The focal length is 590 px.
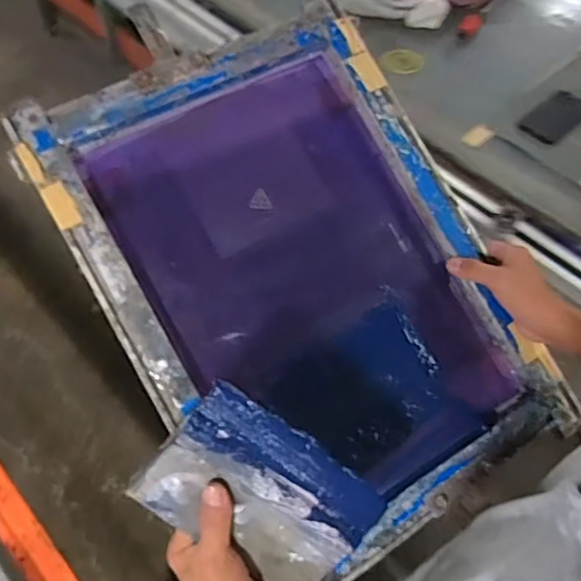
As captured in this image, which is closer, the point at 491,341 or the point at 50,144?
the point at 50,144

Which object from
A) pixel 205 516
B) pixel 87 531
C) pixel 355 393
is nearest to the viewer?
pixel 205 516

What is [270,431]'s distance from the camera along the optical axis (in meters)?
0.464

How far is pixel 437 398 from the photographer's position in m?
0.642

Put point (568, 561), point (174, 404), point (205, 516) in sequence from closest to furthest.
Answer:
point (568, 561) → point (205, 516) → point (174, 404)

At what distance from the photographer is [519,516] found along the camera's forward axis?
15.02 inches

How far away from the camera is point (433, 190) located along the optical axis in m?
0.663

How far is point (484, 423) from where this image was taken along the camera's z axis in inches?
24.71

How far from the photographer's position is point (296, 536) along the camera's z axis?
48.2cm

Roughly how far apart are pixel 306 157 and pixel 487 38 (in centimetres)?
77.0

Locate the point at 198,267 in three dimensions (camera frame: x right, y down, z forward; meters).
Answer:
(-0.096, -0.024, 0.623)

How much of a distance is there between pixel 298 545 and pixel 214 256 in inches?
11.57

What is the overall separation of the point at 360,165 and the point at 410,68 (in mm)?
597

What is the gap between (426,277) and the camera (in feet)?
2.202

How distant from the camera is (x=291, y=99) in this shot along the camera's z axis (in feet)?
2.204

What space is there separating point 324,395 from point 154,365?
17.9 centimetres

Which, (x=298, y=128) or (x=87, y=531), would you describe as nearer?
(x=298, y=128)

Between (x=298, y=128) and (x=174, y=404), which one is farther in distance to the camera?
(x=298, y=128)

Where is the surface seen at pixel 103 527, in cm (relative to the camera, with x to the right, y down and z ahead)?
(-43.4, 55.1, 141.2)

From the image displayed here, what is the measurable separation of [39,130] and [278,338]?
1.047 feet

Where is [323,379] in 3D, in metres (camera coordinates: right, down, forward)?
(0.035, 0.094, 0.631)

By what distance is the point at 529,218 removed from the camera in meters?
0.939

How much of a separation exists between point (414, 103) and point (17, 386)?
1220 millimetres
